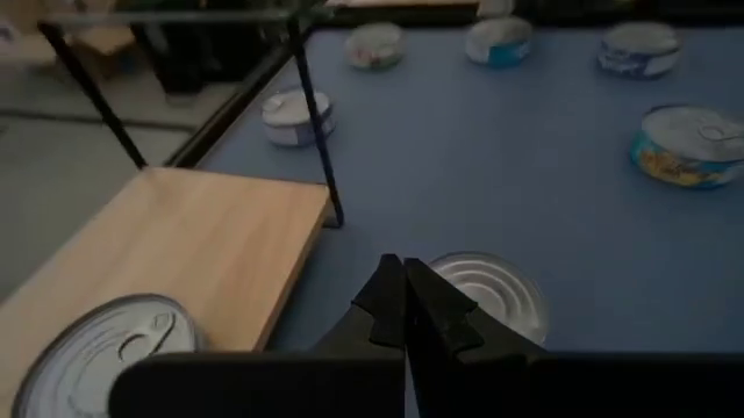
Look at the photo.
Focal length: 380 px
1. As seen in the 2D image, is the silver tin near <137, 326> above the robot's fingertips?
no
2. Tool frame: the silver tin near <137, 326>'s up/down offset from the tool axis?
down 74 mm
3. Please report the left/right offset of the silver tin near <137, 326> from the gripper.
left 141 mm
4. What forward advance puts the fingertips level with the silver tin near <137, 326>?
75 mm
